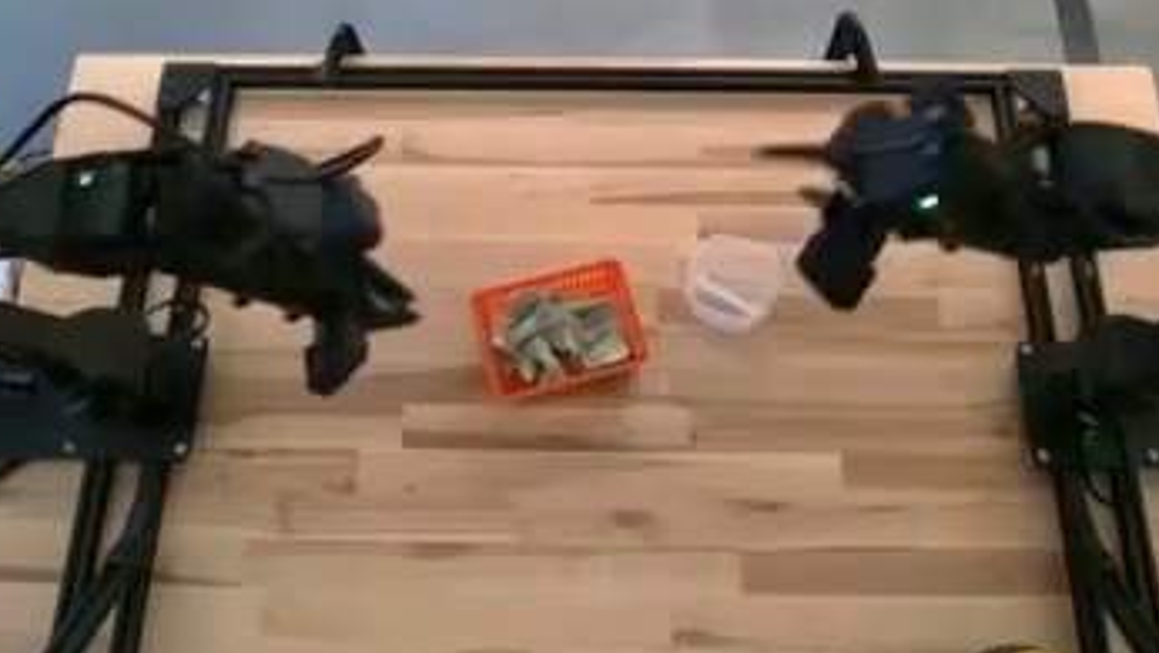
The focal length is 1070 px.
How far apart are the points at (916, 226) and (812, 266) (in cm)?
7.7
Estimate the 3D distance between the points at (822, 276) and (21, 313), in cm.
63.5
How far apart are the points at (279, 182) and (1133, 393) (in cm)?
70.5
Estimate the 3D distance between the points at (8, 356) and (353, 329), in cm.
32.9
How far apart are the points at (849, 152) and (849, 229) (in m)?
0.079
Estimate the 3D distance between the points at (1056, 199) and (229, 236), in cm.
51.8
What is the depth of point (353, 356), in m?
0.732
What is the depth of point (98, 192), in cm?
67.1
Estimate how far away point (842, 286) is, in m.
0.774
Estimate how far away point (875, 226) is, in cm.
78.9
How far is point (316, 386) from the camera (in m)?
0.745
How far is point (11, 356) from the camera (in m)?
0.861
